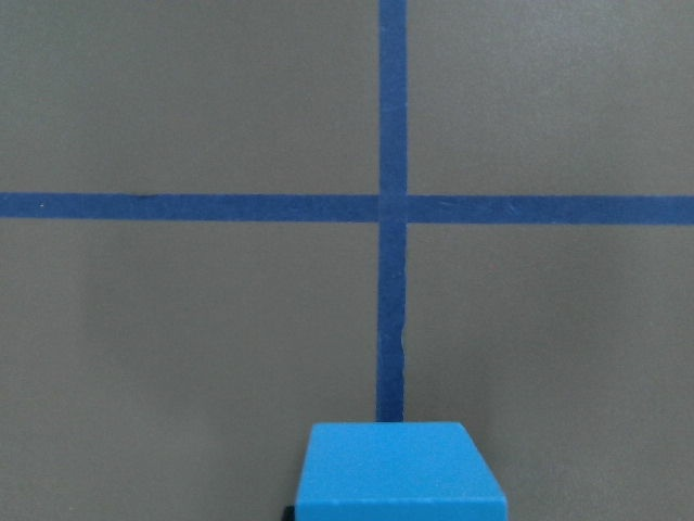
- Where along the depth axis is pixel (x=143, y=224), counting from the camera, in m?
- Its depth is about 0.191 m.
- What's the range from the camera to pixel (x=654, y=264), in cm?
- Roughly 17.1 cm.
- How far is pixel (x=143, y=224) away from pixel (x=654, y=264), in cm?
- Best guess: 18.4 cm.
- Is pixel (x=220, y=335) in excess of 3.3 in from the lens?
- yep
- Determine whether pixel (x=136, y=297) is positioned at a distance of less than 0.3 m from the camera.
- yep
